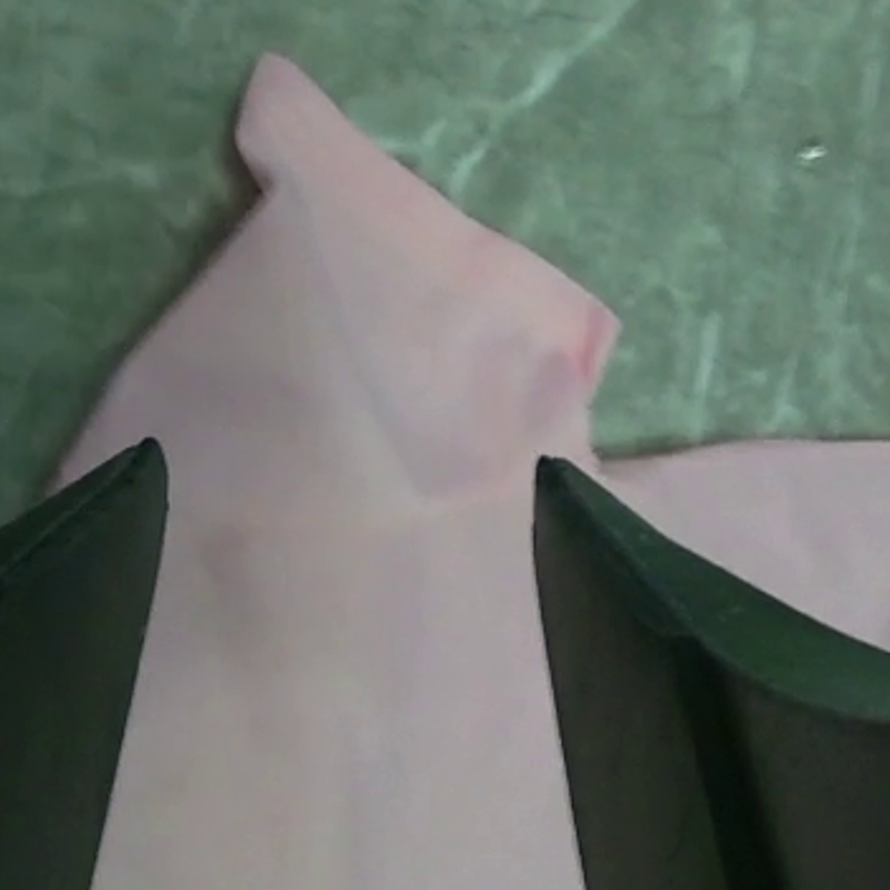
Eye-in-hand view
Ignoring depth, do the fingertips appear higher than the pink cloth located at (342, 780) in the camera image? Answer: yes
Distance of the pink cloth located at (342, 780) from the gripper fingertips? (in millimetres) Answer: 181
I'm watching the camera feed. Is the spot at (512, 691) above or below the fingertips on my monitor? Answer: below
